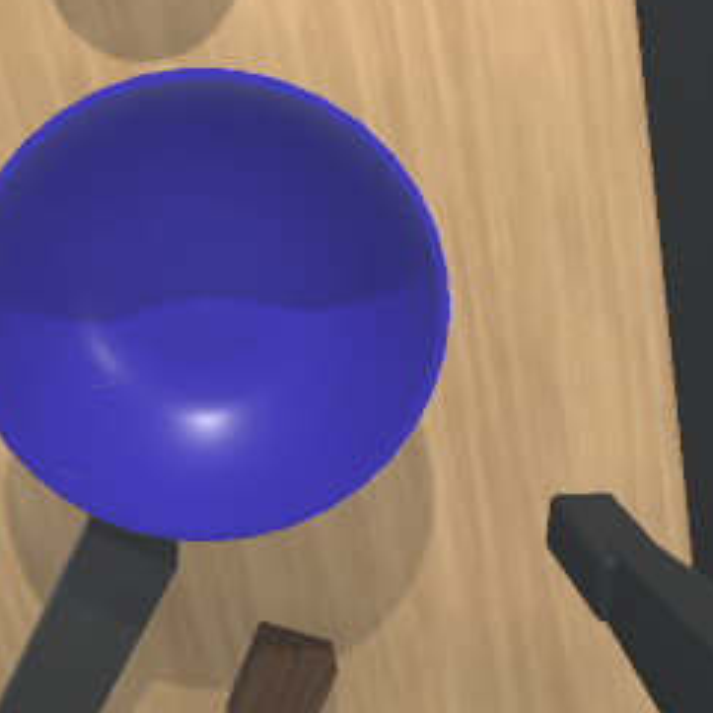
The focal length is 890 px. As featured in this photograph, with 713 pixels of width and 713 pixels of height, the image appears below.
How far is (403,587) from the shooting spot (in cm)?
35.2

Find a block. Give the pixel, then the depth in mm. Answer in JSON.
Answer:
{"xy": [81, 646], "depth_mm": 318}

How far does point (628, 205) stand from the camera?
316 millimetres

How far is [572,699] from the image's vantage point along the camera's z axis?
378mm

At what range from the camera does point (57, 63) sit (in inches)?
10.71

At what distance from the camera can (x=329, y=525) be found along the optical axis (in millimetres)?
339

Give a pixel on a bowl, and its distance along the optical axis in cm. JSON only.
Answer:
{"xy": [202, 306], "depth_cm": 30.1}

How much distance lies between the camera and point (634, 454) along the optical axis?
0.346 metres

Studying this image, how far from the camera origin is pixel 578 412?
0.338 m

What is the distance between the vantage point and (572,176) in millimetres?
310
